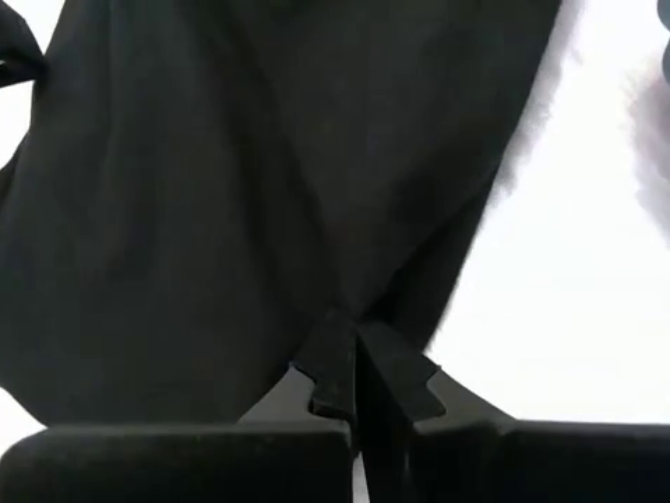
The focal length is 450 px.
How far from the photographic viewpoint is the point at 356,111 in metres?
0.15

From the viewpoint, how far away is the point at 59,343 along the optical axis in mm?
166

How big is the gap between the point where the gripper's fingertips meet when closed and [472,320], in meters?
0.04

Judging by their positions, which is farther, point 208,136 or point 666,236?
point 208,136

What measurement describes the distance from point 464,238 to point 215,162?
0.09m

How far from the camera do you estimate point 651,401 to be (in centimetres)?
10.6

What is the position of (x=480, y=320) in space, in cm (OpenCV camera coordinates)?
(3.9, 1.9, 12.6)

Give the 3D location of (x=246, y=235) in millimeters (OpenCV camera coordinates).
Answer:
(-30, -5, 151)

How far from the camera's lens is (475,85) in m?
0.14

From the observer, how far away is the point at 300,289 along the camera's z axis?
5.51 inches

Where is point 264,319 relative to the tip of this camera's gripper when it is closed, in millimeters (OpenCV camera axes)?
(-25, 2, 31)

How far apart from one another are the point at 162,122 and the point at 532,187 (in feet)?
0.43

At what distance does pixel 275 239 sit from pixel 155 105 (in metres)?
0.08

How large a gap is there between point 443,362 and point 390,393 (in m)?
0.06

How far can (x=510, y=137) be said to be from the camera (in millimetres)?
138

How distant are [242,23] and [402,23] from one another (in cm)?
6.4

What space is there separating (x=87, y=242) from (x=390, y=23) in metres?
0.14

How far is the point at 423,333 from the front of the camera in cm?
12.9

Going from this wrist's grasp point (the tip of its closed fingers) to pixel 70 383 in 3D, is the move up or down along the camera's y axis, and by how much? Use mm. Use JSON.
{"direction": "down", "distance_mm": 30}

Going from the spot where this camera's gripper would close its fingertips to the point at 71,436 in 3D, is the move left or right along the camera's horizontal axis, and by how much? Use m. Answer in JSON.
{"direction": "left", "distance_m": 0.023}

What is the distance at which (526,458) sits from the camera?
0.04 meters

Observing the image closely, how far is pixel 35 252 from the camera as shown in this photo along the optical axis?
7.04 inches

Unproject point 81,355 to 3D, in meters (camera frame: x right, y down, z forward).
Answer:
(-0.094, 0.039, 0.161)
